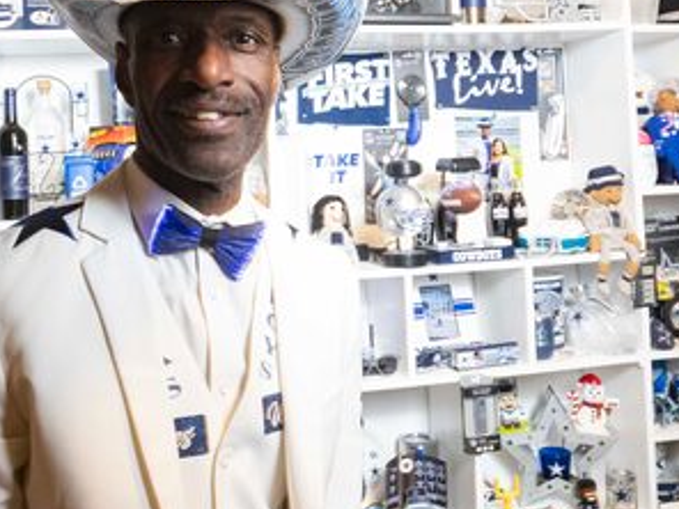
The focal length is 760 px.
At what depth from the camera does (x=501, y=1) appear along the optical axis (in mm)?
2555

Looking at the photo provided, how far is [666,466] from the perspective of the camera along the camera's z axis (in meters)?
2.93

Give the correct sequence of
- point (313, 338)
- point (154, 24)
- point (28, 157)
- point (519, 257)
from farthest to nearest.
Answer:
point (519, 257) > point (28, 157) > point (313, 338) > point (154, 24)

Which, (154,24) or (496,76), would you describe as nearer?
(154,24)

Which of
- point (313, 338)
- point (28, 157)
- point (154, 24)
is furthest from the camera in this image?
point (28, 157)

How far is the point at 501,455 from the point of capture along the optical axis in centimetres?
289

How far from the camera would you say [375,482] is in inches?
104

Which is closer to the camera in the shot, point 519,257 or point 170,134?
point 170,134

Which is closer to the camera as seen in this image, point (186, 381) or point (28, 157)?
point (186, 381)

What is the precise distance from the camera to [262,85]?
3.72 ft

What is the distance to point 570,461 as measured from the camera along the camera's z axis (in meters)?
2.79

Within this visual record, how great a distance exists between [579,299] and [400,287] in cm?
70

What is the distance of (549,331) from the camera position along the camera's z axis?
268 cm

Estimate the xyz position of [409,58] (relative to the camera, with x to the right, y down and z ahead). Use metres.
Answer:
(0.23, -0.71, 2.67)

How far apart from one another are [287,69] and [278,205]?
2.93 ft

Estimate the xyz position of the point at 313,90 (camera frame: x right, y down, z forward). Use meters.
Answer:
(-0.10, -0.56, 2.50)

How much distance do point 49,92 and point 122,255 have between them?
1282 mm

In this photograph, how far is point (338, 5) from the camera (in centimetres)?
126

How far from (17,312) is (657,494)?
7.78 feet

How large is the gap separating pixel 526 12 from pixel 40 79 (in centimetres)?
159

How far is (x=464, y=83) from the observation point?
8.83 feet

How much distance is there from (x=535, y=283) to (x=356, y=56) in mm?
984

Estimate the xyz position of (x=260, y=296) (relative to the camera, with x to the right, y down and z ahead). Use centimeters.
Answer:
(-13, 6, 124)
